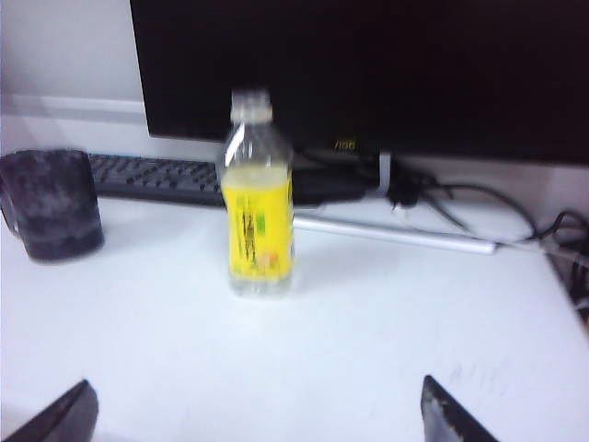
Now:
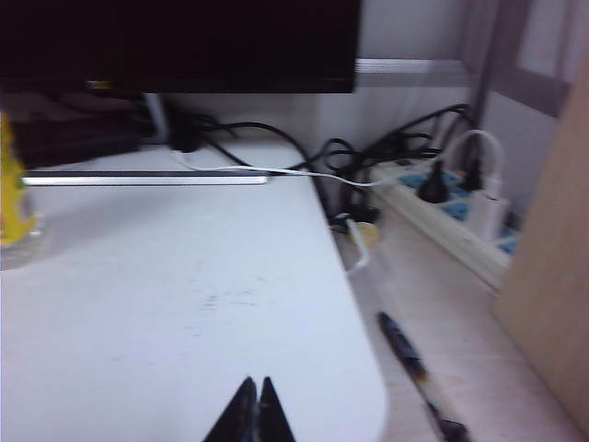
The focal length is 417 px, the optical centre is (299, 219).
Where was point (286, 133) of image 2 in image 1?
[511, 199]
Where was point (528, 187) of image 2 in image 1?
out of view
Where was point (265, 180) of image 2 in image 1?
[492, 249]
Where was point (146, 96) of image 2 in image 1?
[380, 153]
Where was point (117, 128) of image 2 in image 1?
[346, 180]
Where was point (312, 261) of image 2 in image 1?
[564, 356]
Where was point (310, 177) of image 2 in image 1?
[545, 254]
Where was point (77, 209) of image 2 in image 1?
[316, 252]
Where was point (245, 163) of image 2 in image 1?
[467, 228]
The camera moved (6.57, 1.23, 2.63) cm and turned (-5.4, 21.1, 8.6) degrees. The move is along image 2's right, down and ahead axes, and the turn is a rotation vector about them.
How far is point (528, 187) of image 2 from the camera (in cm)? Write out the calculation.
Same point in image 1: out of view, so can't triangulate
Depth ≈ 48.0 cm
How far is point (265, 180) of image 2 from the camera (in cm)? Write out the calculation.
Same point in image 1: (492, 249)
Lens distortion: small
Without the rotation = (492, 249) rotated by (5.4, -21.1, -8.6) degrees = (326, 193)
Parallax in x = 326 − 265 = 61 px
Pixels from centre = 326 − 299 = 27 px
Depth = (focal length × move right − pixels from centre × move ahead) / parallax = (417 × 6.57 − 27 × 2.63) / 61 = (2739.69 − 71.01) / 61 = 2668.68 / 61 = 43.7 cm
